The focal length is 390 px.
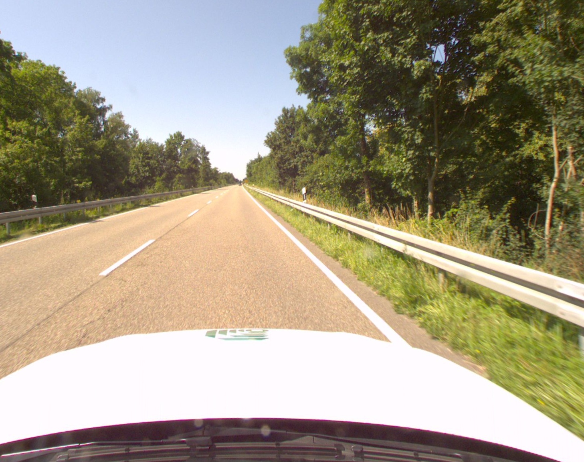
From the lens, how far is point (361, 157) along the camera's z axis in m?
23.3

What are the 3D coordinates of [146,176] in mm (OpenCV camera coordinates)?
(-17986, -6524, 45415)

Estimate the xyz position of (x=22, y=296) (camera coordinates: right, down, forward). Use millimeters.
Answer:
(-3822, 934, 5140)

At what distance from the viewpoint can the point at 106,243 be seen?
9795 millimetres

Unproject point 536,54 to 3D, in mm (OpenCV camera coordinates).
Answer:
(4360, -3181, 7472)

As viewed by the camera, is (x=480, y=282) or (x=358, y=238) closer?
(x=480, y=282)

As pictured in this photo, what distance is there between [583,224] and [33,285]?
9.21m

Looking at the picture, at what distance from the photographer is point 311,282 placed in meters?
6.26

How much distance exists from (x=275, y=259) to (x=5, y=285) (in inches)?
187

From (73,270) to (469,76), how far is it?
534 inches

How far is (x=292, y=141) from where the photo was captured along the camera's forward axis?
41.9 m

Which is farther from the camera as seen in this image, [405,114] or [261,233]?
[405,114]

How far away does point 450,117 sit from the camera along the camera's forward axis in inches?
585

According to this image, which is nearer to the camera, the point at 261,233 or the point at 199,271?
the point at 199,271

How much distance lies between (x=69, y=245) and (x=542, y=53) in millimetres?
10943

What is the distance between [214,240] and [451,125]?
9799mm

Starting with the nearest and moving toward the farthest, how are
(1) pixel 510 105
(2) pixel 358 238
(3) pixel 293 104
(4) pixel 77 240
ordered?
(2) pixel 358 238
(4) pixel 77 240
(1) pixel 510 105
(3) pixel 293 104

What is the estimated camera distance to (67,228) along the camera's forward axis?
43.3 ft

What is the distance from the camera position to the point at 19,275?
627cm

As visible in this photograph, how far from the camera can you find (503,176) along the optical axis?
26.5 meters

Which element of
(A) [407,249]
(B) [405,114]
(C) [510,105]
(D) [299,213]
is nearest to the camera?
(A) [407,249]

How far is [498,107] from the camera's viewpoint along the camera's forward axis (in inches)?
521

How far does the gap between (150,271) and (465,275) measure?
189 inches
